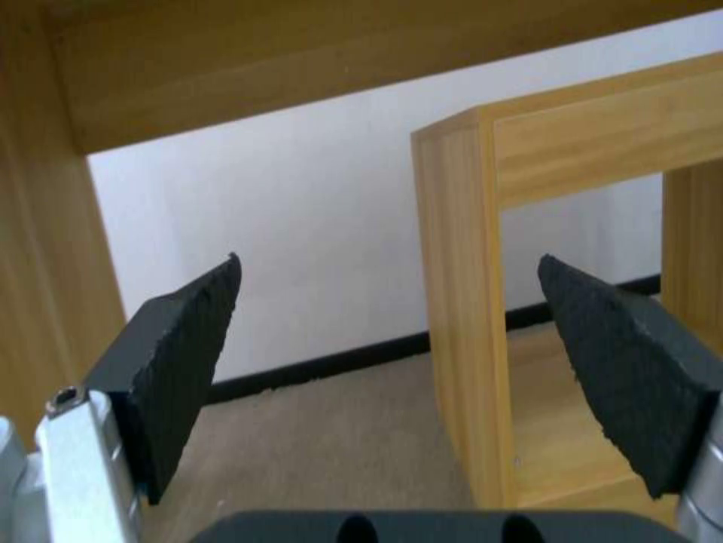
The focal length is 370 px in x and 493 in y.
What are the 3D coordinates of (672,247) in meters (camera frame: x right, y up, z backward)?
(0.628, 0.036, -0.733)

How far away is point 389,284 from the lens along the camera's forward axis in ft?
3.369

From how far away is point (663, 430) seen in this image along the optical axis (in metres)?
0.078

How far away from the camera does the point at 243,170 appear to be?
0.958m

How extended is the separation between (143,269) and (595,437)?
1061mm

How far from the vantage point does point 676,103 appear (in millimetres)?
395

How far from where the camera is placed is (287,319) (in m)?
1.031

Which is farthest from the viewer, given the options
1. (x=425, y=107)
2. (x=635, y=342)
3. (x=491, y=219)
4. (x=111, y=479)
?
(x=425, y=107)

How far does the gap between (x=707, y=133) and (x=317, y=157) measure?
0.758 m

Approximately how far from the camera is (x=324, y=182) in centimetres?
96.9

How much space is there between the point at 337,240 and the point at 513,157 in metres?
0.644

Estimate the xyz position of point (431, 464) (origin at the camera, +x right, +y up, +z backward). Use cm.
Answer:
(13.5, -28.7, -71.9)

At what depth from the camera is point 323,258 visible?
1.004m

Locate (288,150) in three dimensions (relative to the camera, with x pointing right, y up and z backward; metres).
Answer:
(-0.193, 0.237, -0.955)

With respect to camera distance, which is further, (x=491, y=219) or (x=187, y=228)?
(x=187, y=228)

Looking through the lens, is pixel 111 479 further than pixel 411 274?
No

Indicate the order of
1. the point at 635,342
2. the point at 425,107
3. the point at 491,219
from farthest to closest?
the point at 425,107, the point at 491,219, the point at 635,342

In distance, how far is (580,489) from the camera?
44.1 centimetres

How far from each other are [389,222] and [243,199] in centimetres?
39.3

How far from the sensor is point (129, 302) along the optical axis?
3.310ft

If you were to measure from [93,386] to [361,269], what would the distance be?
0.945m

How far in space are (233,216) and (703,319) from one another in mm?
1045

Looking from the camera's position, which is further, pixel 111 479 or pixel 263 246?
pixel 263 246
